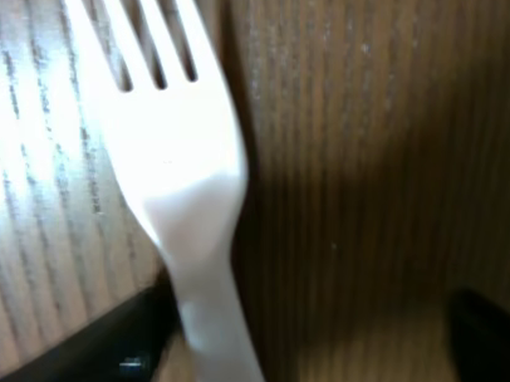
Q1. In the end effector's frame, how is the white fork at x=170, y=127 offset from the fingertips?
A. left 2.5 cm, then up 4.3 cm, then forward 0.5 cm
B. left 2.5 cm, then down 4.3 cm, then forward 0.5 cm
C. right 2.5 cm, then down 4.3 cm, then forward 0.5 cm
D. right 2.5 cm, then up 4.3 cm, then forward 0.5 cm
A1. A.

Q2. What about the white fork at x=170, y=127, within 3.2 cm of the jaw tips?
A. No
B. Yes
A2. A.

